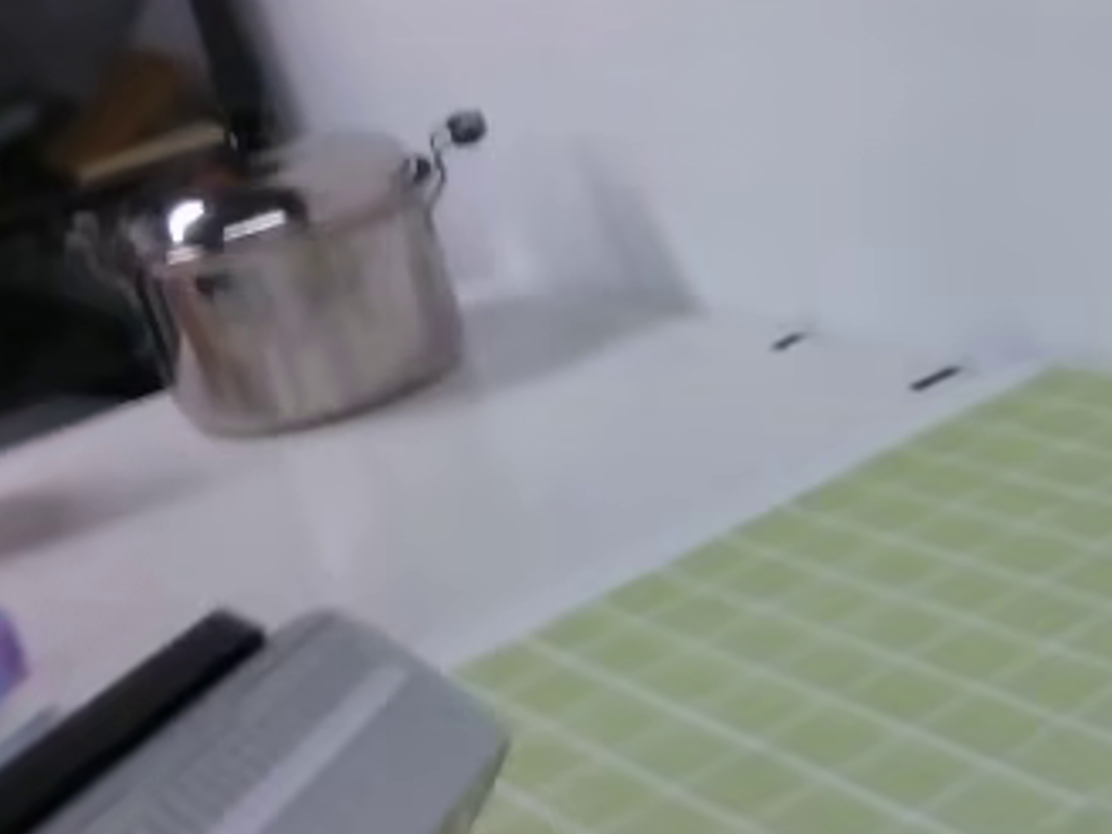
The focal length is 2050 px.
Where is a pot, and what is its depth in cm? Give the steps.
Position in the image: (289, 276)
Edges: (146, 314), (442, 254)
Size in the image = √((442 - 146)² + (314 - 254)²) = 302 px
True size ≈ 19.0 cm
Distance = focal length × true size / size in the image = 2050 × 19.0 / 302 = 129.0 cm
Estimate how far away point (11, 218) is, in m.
1.654
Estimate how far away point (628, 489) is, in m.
1.103
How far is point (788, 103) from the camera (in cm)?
121.6
